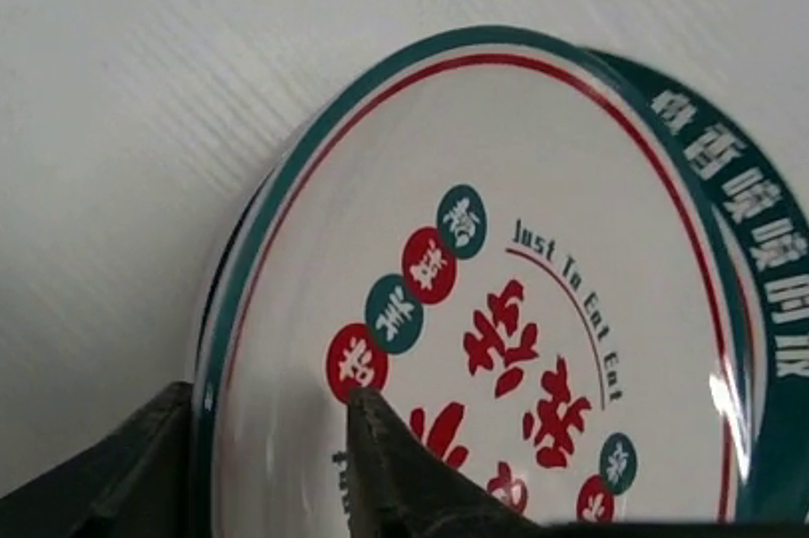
depth to the teal plate seen at (792, 328) (centimetres) = 24.9
the teal plate seen at (792, 328) side-to-side offset (centimetres) = right: 16.4
